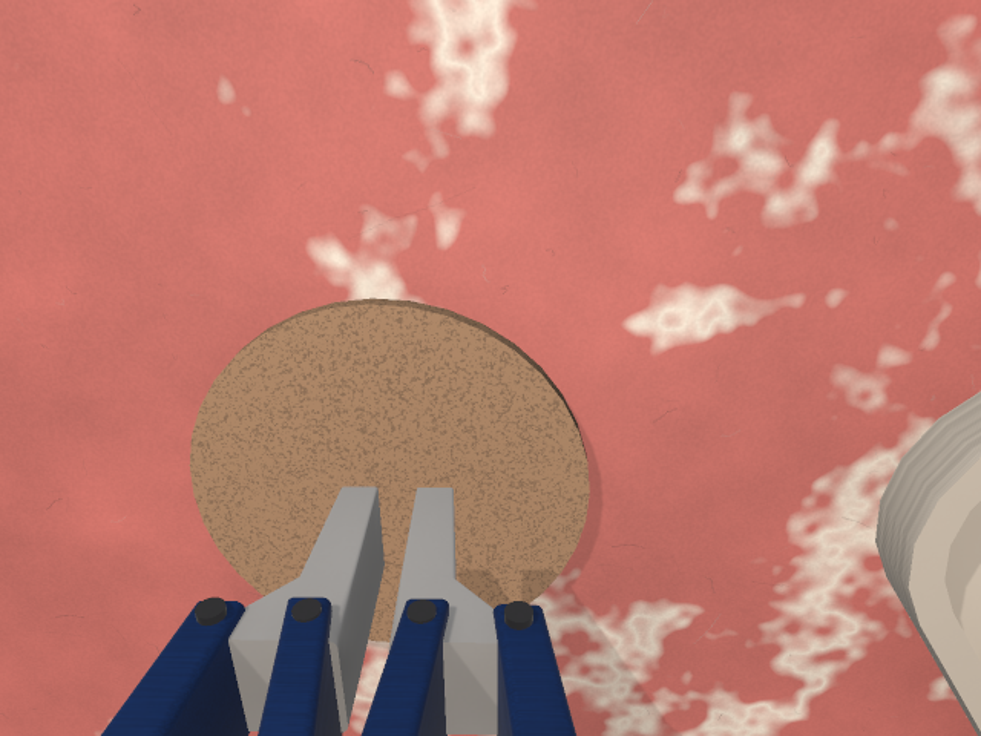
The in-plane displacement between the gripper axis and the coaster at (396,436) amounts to 4 millimetres to the left and 8 millimetres up.
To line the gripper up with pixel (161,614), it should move 73 millimetres to the left and 53 millimetres down.
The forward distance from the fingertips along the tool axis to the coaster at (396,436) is 24 millimetres.
